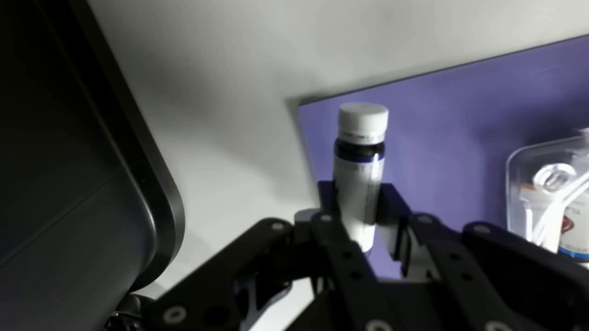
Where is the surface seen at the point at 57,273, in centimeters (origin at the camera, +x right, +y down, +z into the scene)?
(-10.4, 4.6, 14.7)

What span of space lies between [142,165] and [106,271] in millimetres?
61

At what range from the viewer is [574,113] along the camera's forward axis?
180 millimetres

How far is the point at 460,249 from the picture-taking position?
102mm

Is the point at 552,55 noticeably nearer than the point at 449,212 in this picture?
Yes

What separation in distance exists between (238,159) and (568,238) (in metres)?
0.19

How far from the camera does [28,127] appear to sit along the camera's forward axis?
15.1cm

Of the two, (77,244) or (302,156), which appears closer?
(77,244)

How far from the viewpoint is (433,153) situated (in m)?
0.20

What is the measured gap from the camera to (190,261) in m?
0.24

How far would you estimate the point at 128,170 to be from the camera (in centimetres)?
20.2

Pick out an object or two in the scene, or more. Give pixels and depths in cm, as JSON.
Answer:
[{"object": "bare white table", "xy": [221, 88], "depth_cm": 19.0}, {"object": "flat purple tray", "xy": [437, 115], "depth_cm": 18.7}]

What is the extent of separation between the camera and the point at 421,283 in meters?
0.10

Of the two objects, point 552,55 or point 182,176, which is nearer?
point 552,55

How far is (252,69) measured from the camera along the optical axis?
185mm

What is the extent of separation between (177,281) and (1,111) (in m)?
0.16

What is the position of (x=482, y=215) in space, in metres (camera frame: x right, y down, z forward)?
(0.115, 0.030, 0.210)

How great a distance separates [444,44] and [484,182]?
8.5cm
